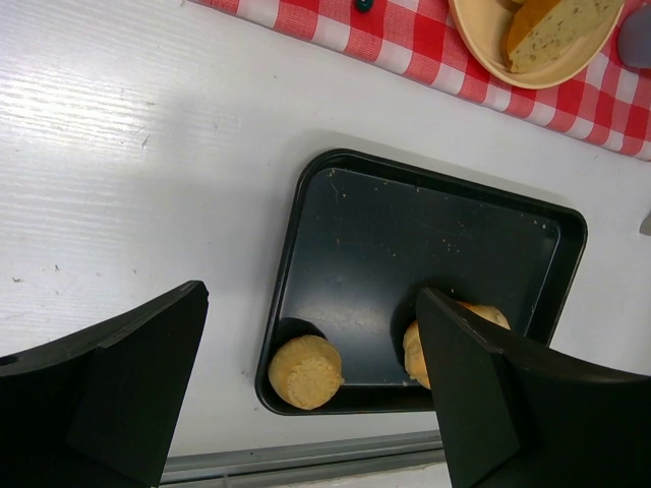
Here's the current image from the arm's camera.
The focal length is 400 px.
(1) Quick one: the spot at pixel column 115, row 23 nearer the lens than the black tray located at column 407, row 234? True or false?
Solution: True
(2) Quick one: the spot at pixel column 175, row 147 nearer the lens than the round bun located at column 305, row 372? True or false?
Solution: True
(3) Quick one: the spot at pixel column 571, row 349 nearer the lens than the spot at pixel column 420, row 410? True or false?
Solution: False
